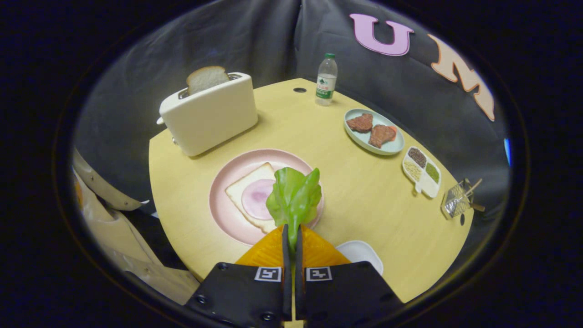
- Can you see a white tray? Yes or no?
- Yes
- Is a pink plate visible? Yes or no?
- Yes
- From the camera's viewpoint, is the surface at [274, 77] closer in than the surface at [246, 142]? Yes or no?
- No
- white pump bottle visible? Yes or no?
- No
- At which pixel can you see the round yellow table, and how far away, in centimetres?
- [355, 200], 28.3 cm
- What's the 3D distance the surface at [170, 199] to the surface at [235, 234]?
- Approx. 19.8 cm
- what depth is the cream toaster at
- Approx. 25.4 cm
